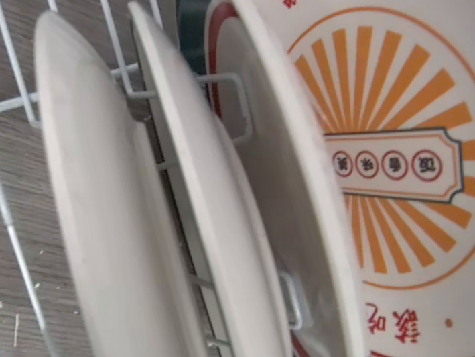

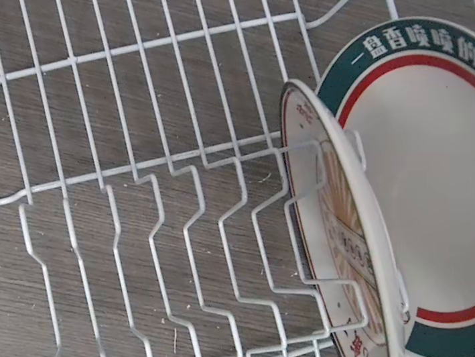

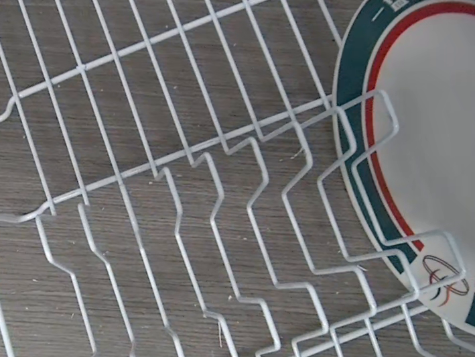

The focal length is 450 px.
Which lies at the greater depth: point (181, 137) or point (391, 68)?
point (181, 137)
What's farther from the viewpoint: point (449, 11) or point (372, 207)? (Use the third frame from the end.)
point (372, 207)
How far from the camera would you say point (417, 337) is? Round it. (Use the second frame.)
about 27 centimetres
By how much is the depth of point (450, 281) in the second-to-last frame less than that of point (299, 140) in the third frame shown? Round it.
9 centimetres
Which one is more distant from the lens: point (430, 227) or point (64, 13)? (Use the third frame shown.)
point (64, 13)
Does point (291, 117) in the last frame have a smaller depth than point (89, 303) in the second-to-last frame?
no
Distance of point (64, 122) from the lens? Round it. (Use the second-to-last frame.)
about 32 centimetres
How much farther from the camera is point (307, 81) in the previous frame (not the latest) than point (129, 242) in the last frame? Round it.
8 centimetres
